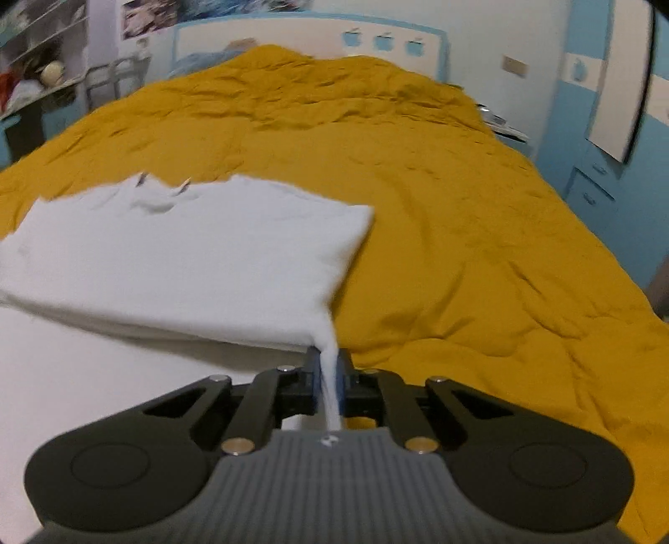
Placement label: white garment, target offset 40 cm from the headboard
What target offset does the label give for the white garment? The label gives a target offset of 40 cm.
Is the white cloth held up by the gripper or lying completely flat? Partly held up by the gripper
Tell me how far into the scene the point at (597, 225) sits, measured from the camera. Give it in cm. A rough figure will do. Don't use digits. One hundred eight centimetres.
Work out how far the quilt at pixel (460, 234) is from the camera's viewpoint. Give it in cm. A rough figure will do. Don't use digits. Thirty-one centimetres.
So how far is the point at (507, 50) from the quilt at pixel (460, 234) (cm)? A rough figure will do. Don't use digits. One hundred seventy-four centimetres.
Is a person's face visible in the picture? No, none is visible.
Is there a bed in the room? Yes, there is.
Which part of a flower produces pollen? The anther
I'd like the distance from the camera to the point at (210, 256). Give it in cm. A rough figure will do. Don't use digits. Twenty-two centimetres.
